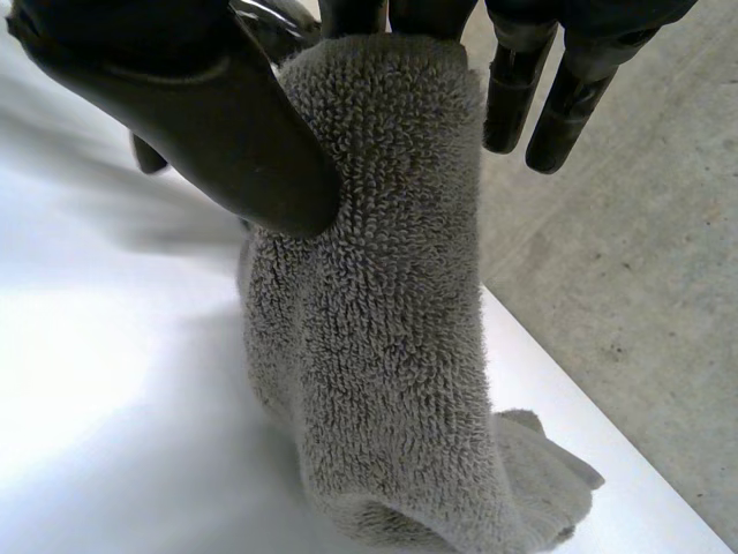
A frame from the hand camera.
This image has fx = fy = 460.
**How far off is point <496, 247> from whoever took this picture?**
74.4 centimeters from the camera.

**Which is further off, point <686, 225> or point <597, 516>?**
It would be point <686, 225>.

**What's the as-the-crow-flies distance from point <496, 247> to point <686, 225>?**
Roughly 25.9 centimeters in a straight line.

